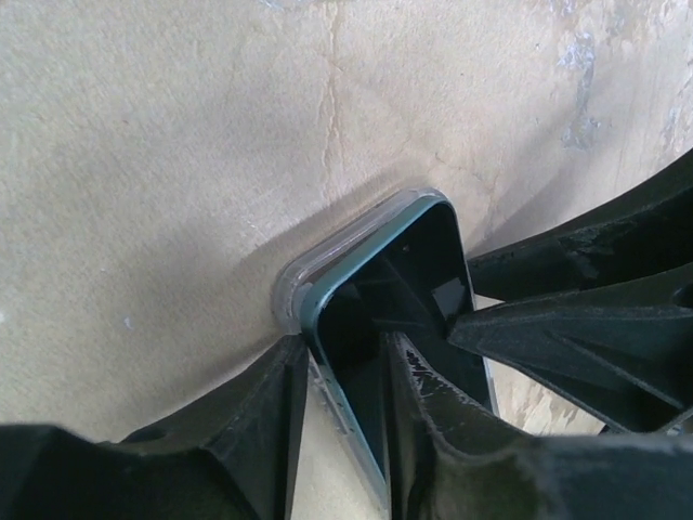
est. distance the surface at [314, 93] to the surface at [576, 347]: 12.2cm
the surface at [342, 92] depth: 14.8cm
camera-to-surface at [270, 413] distance: 9.0cm
the surface at [671, 380] depth (from camera): 14.8cm
depth of the surface at [410, 284]: 16.6cm
straight-line distance the surface at [410, 284] to the surface at [671, 380]: 9.3cm
closer to camera (the surface at [94, 196] vs the surface at [314, 93]): the surface at [94, 196]
